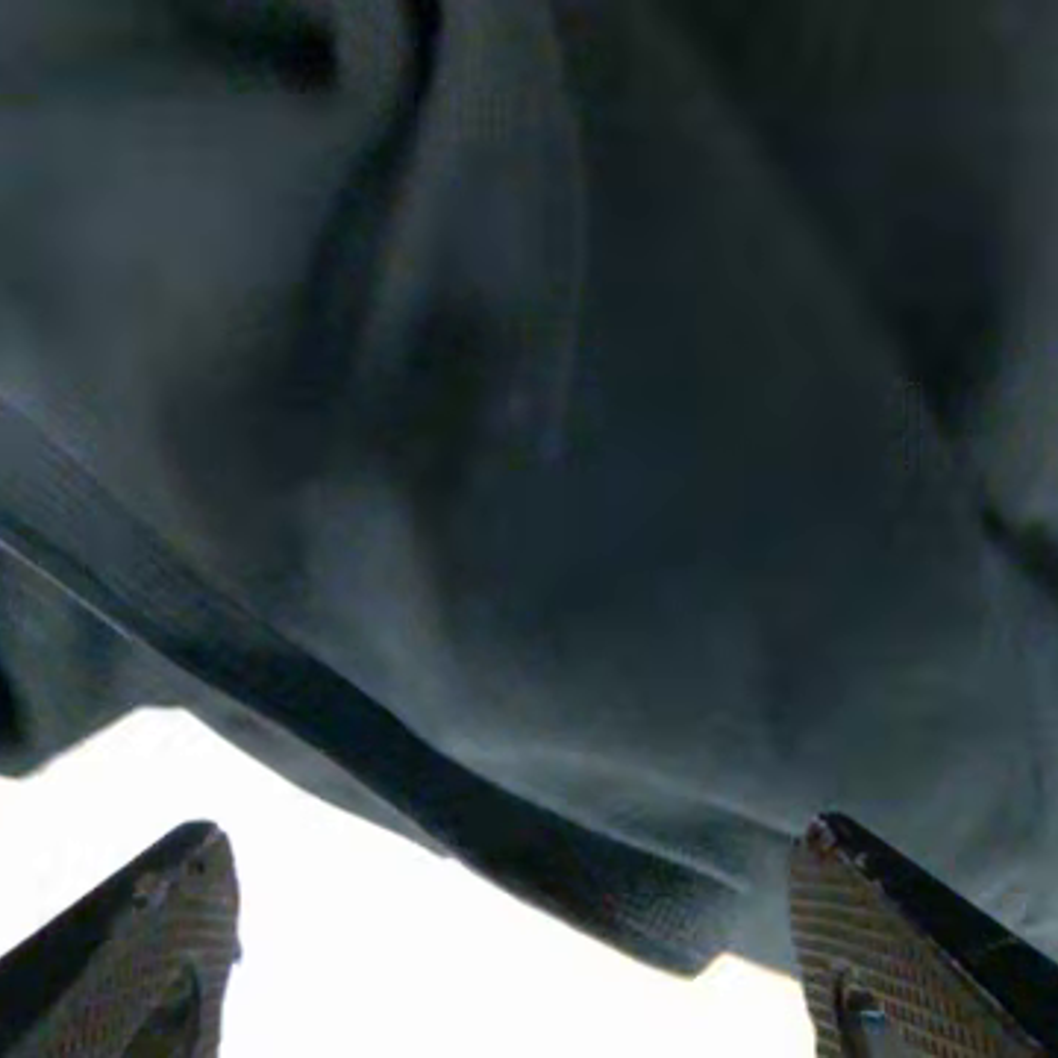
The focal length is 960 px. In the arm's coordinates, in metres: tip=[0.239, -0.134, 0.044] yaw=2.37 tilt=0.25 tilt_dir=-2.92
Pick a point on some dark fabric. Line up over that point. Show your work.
Dark fabric: at (700, 415)
Spot straight below the gripper: (467, 692)
Offset right in the picture ≈ 0.033 m
Offset up in the picture ≈ 0.039 m
Picture right, in the arm's axes = (cos(yaw), sin(yaw)) = (cos(2.37), sin(2.37)) = (-0.717, 0.697)
Picture up, in the arm's axes = (-sin(yaw), cos(yaw)) = (-0.697, -0.717)
Move = offset right × picture right + offset up × picture up = 0.033 × (-0.717, 0.697) + 0.039 × (-0.697, -0.717) = (-0.051, -0.005) m
Target = tip + move = (0.239, -0.134) + (-0.051, -0.005) = (0.188, -0.139) m
Distance to move = √((-0.051)² + (-0.005)²) = 0.051 m
Lined up before moving (within 0.02 m)? 0.051 ≥ 0.02, so no
